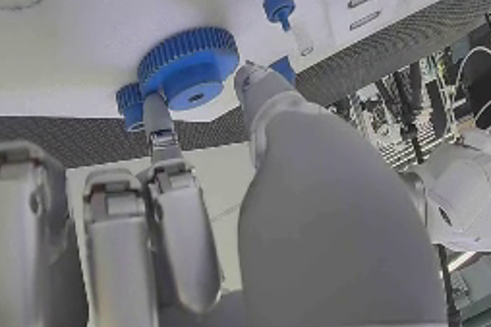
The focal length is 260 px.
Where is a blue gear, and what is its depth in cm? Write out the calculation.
Location: (192, 68)
Edge pixels: (140, 86), (236, 54)
Apparent span = sqrt((236 - 140)^2 + (86 - 54)^2) = 101 px
True span: about 5.2 cm
Depth = focal length * true span / apparent span = 260 * 5.2 / 101 = 13.4 cm
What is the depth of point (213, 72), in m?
0.14
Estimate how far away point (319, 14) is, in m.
0.15
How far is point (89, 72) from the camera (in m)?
0.12
